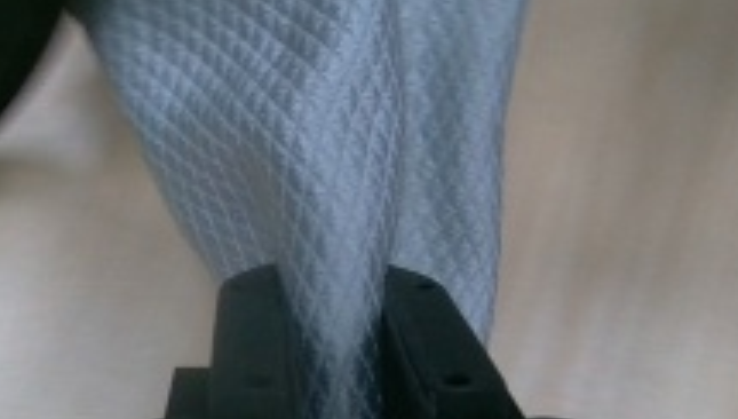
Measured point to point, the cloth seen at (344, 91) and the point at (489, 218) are 33 mm apart.
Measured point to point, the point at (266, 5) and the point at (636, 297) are 103 mm apart.
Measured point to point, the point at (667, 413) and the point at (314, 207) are 100 mm apart.
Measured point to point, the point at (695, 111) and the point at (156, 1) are 126 mm apart.
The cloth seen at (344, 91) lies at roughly 85 mm from the camera.
